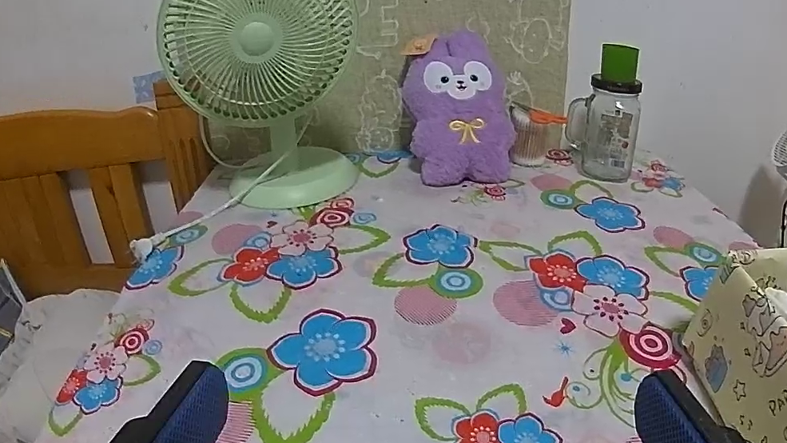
<question>If a text caption were centered exactly between the green desk fan and the purple plush toy, on which side of the caption would the purple plush toy be: left or right?</question>
<answer>right</answer>
<question>If the camera image is displayed rotated a half-turn, which side, right or left, would the green desk fan be on relative to the purple plush toy?</question>
<answer>right</answer>
<question>Hit the green lid from its left side, as seen in the image: would it move toward the picture's middle?</question>
<answer>no</answer>
<question>Where should a highlight box go to cover the green lid, left or right?</question>
<answer>right</answer>
<question>Cropping away the lower part of the picture bit by bit, which of the green desk fan or the purple plush toy is the last to remain?</question>
<answer>the green desk fan</answer>
